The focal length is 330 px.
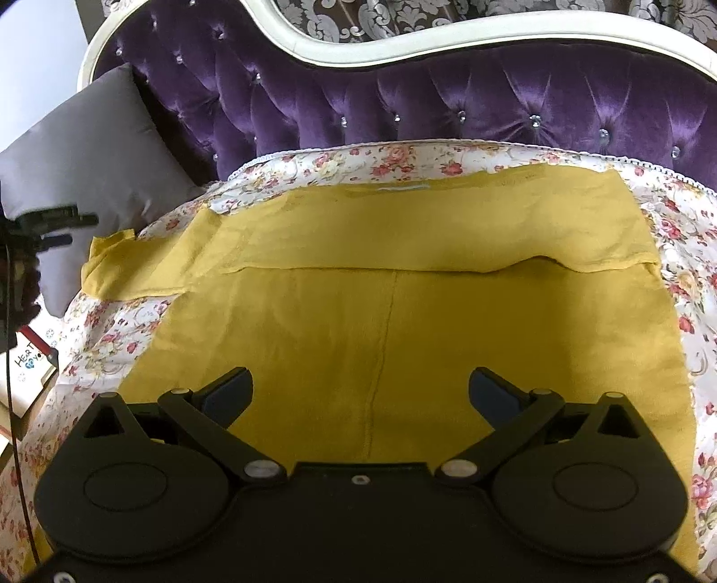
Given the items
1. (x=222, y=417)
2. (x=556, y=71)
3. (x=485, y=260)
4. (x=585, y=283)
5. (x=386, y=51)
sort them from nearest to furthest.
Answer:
(x=222, y=417) < (x=585, y=283) < (x=485, y=260) < (x=556, y=71) < (x=386, y=51)

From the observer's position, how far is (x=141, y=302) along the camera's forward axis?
30.6 cm

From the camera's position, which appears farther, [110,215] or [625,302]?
[110,215]

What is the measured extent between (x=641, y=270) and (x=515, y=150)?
21.1 cm

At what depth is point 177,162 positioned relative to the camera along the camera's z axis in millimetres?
519

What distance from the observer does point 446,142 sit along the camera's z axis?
376mm

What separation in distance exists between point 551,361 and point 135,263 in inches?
19.46

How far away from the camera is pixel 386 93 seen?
414 mm

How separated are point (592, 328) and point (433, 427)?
0.369 feet

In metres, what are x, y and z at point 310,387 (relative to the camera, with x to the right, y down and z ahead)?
(-0.030, 0.056, 0.188)

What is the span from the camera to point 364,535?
1.61 inches

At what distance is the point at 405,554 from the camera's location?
3.7cm

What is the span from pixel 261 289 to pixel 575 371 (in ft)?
0.765

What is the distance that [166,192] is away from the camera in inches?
19.74

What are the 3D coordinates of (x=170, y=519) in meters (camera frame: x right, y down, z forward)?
(-0.030, 0.036, 0.038)

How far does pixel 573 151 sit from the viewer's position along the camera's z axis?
0.302 m

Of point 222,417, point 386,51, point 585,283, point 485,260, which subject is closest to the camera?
point 222,417

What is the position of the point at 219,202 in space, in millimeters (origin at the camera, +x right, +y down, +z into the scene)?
(-212, -134, 458)

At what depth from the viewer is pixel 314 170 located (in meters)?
0.444

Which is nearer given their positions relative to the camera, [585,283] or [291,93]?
[585,283]

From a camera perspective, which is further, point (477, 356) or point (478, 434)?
point (477, 356)

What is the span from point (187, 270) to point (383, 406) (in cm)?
27.6

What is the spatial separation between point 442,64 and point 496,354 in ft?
1.212
